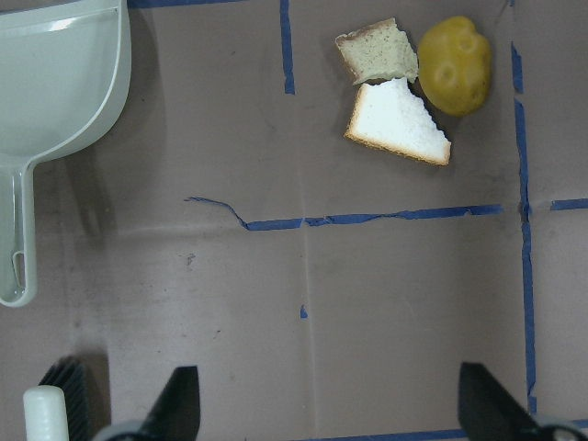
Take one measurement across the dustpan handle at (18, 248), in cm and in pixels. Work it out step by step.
Physical size ≈ 12.3 cm
Edges: (18, 168), (18, 306)
Apparent size = 306 − 168 = 138 px
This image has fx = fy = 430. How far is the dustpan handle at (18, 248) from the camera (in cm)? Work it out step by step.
Depth = focal length × physical size / apparent size = 430 × 12.3 / 138 = 38.3 cm
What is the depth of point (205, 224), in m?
0.45
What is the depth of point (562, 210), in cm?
44.7
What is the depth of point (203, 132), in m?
0.45
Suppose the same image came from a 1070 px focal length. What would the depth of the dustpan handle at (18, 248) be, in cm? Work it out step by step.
Depth = focal length × physical size / apparent size = 1070 × 12.3 / 138 = 95.4 cm
